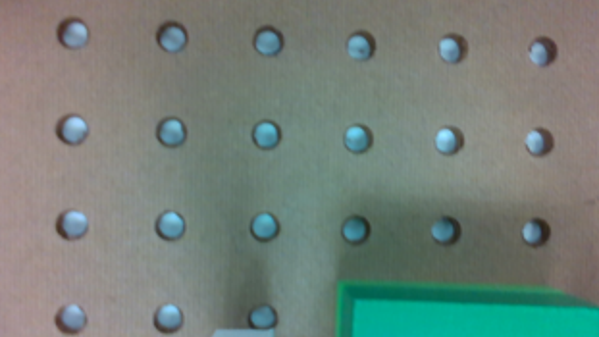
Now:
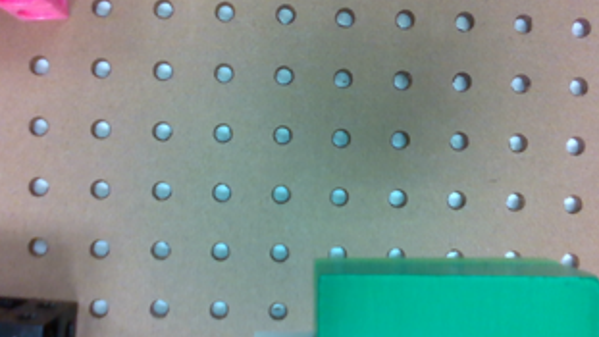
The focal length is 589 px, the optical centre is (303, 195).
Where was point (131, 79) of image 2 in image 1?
[20, 46]
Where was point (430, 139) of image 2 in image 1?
[495, 139]
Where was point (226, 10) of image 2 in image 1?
out of view
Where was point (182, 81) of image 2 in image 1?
[102, 49]
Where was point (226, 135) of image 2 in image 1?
[176, 135]
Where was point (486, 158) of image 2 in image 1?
[580, 168]
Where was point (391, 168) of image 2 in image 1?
[436, 184]
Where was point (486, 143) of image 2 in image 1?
[580, 144]
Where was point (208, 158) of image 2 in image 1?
[148, 172]
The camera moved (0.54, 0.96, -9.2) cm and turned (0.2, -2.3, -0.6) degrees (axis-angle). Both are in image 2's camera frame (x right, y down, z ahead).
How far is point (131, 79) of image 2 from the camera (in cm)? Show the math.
Same point in image 1: (20, 46)
Lens distortion: small
Without the rotation = (20, 46) rotated by (-0.2, 2.3, 0.6) degrees = (50, 48)
Shift in x = 50 - 131 = -81 px
Pixels from centre = 50 - 303 = -253 px
Depth = (focal length * move right - pixels from centre * move ahead) / shift = (589 * 0.54 - (-253) * (-9.2)) / (-81) = (318.06 - 2327.6) / (-81) = -2009.54 / (-81) = 24.8 cm
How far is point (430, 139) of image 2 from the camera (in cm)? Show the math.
Same point in image 1: (495, 139)
Lens distortion: small
Without the rotation = (495, 139) rotated by (-0.2, 2.3, 0.6) degrees = (522, 142)
Shift in x = 522 - 430 = 92 px
Pixels from centre = 522 - 303 = 219 px
Depth = (focal length * move right - pixels from centre * move ahead) / shift = (589 * 0.54 - 219 * (-9.2)) / 92 = (318.06 - (-2014.8)) / 92 = 2332.86 / 92 = 25.4 cm
